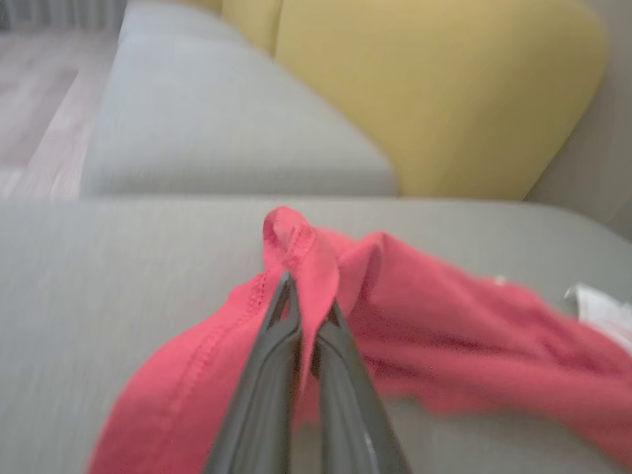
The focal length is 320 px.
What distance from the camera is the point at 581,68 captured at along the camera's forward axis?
574mm

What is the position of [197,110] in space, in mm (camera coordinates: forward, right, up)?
(575, -213, 228)

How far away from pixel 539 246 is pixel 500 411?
0.28 metres

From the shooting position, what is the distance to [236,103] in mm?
641

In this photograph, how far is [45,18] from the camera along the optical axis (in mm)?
2527

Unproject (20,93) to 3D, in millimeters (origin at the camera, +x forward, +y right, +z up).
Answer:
(1342, -1315, 645)

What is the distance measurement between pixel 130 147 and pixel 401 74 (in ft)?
1.84

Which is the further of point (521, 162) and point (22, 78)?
point (22, 78)

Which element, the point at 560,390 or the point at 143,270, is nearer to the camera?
the point at 560,390

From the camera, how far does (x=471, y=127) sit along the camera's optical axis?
0.59 meters

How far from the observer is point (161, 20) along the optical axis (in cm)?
148.9

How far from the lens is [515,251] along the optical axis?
0.39 m

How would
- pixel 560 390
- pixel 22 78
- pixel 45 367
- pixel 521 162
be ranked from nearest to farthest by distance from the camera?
pixel 45 367, pixel 560 390, pixel 521 162, pixel 22 78

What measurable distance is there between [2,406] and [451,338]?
0.25 m

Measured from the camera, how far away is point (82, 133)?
1178mm

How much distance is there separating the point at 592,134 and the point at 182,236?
807 millimetres

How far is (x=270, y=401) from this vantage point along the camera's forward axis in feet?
0.20

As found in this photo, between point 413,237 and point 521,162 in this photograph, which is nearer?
point 413,237

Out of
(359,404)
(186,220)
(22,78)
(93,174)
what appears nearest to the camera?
(359,404)

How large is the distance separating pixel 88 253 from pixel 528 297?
0.34 meters

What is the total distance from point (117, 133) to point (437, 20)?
0.61 m

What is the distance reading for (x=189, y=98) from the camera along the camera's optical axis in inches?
24.13

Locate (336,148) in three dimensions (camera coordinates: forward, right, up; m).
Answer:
(0.616, 0.038, 0.167)
